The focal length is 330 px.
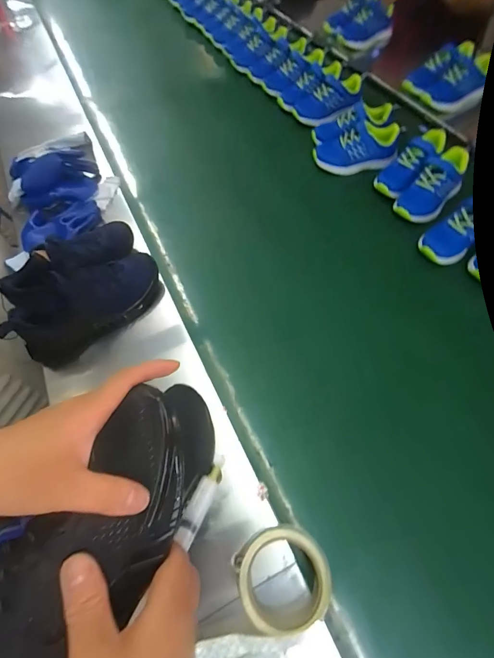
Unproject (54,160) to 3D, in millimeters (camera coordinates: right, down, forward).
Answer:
(-424, -371, 731)

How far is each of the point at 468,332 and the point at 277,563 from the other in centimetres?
52.4

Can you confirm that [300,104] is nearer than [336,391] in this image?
No

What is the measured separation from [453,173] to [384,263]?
0.21 metres

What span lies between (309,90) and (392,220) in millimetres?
449

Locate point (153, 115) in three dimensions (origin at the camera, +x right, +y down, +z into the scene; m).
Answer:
(-0.275, -0.628, 0.976)

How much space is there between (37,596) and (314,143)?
0.90 metres

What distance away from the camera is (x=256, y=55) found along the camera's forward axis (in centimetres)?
101.6

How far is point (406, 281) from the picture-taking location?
0.70 metres

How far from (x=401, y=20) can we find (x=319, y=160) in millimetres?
685

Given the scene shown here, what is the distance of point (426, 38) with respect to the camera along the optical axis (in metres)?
1.08

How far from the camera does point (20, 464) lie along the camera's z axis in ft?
0.63

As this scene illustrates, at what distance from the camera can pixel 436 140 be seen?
0.73m

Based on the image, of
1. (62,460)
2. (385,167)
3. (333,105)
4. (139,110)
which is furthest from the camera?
(139,110)

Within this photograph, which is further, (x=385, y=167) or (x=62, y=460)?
(x=385, y=167)

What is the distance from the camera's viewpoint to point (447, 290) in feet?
2.15

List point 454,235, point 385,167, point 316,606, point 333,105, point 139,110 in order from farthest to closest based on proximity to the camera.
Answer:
point 139,110 → point 333,105 → point 385,167 → point 454,235 → point 316,606

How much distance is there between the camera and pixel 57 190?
71.0cm

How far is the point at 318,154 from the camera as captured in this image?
30.23 inches

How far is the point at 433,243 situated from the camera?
23.99 inches

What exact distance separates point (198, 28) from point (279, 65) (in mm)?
520

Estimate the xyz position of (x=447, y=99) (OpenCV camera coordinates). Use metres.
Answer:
(0.497, -0.568, 0.822)

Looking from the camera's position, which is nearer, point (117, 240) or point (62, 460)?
point (62, 460)
